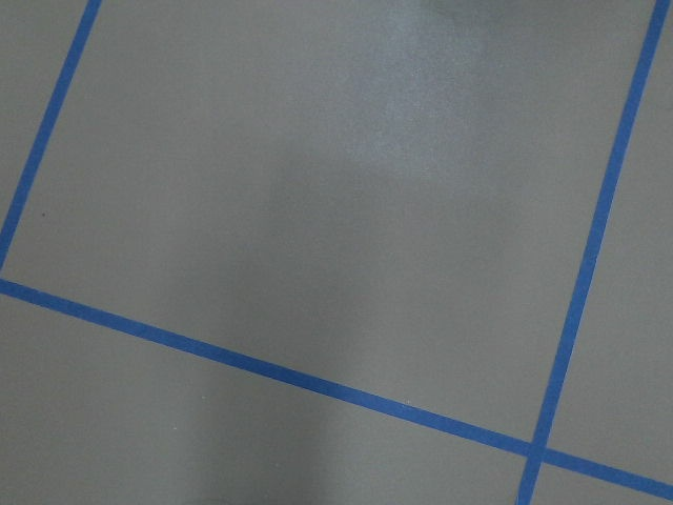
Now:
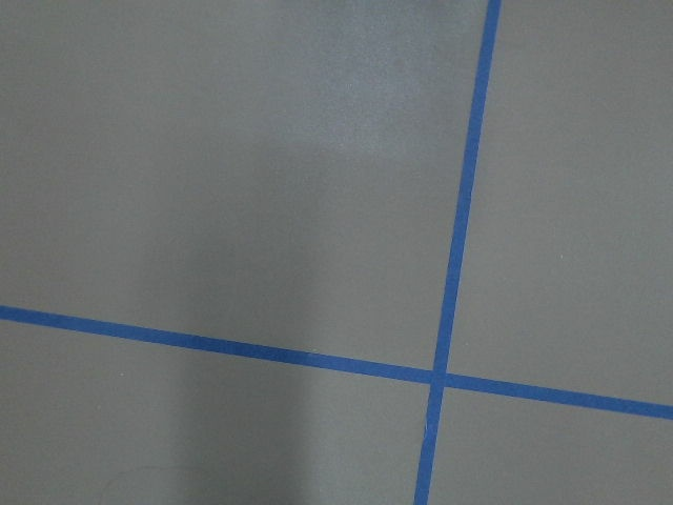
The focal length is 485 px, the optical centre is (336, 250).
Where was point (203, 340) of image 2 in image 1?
[291, 373]
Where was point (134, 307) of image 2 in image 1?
[223, 328]
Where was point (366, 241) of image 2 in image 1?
[477, 293]
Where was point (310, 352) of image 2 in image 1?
[403, 404]
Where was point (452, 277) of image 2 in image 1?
[565, 345]
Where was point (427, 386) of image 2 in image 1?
[520, 458]
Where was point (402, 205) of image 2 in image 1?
[520, 260]
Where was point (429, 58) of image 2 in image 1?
[568, 108]
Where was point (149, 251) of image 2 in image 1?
[247, 272]
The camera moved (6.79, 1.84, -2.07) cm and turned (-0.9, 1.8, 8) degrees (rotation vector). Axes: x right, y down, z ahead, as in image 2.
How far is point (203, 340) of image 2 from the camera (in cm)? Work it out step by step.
Match in image 1: (291, 373)
Lens distortion: small
Without the rotation = (291, 373) rotated by (0.9, -1.8, -8) degrees = (293, 371)
Shift in x = 293 − 203 = 90 px
Pixels from centre = 293 − 336 = -43 px
Depth = (focal length × move right − pixels from centre × move ahead) / shift = (485 × 6.79 − (-43) × (-2.07)) / 90 = (3293.15 − 89.01) / 90 = 3204.14 / 90 = 35.6 cm
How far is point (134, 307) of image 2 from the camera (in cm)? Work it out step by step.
Match in image 1: (223, 328)
Lens distortion: small
Without the rotation = (223, 328) rotated by (0.9, -1.8, -8) degrees = (219, 337)
Shift in x = 219 − 134 = 85 px
Pixels from centre = 219 − 336 = -117 px
Depth = (focal length × move right − pixels from centre × move ahead) / shift = (485 × 6.79 − (-117) × (-2.07)) / 85 = (3293.15 − 242.19) / 85 = 3050.96 / 85 = 35.9 cm
